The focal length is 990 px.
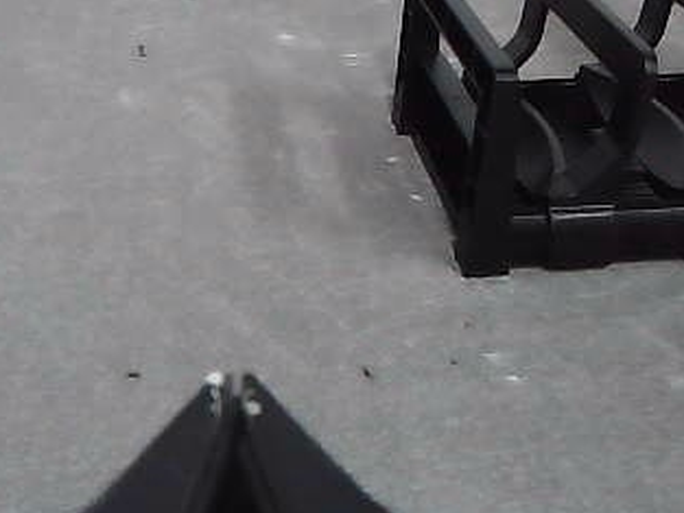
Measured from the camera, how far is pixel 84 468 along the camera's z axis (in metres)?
0.274

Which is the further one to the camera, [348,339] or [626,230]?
[626,230]

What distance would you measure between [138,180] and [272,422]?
299mm

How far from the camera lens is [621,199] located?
1.206 ft

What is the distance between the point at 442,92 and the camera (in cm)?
39.3

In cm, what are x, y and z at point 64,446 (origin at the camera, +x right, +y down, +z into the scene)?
(-7.9, 5.5, 28.0)

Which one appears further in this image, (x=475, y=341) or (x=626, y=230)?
(x=626, y=230)

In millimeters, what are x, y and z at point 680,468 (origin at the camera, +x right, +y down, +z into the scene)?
(93, 58, 292)

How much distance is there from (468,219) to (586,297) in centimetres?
4.8

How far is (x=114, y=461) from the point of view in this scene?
27.7 cm

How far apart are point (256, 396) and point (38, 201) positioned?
0.281 metres

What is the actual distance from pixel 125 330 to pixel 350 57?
23.6 cm

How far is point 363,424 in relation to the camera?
0.974 feet

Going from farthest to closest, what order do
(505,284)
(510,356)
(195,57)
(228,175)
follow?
(195,57), (228,175), (505,284), (510,356)

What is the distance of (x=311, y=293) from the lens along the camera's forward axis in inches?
13.60

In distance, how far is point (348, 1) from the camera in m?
0.568

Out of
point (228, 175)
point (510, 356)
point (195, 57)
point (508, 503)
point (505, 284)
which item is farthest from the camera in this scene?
point (195, 57)

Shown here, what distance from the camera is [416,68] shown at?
424mm

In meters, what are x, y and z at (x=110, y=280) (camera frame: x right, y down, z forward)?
(-0.081, 0.009, 0.344)

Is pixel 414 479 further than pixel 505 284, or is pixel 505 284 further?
pixel 505 284

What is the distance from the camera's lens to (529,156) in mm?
380

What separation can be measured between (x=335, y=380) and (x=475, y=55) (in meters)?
0.118

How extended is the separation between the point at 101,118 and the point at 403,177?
0.459ft
